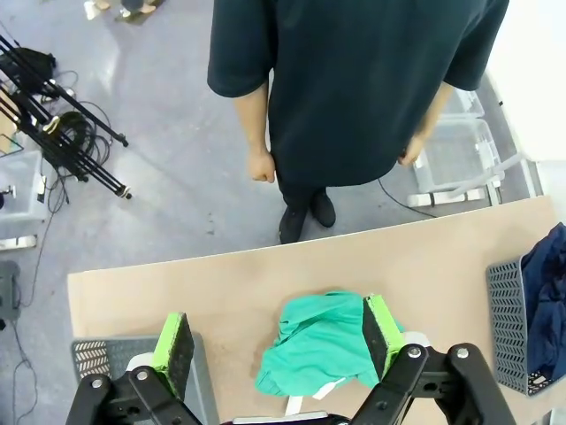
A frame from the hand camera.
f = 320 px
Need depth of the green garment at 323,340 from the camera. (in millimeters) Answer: About 466 mm from the camera.
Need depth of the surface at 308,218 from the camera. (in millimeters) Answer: About 1496 mm from the camera.
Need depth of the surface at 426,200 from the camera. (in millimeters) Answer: About 1518 mm from the camera.
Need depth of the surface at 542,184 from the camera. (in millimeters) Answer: About 1529 mm from the camera.
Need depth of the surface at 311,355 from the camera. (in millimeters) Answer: About 458 mm from the camera.
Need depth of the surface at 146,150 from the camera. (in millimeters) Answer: About 1538 mm from the camera.
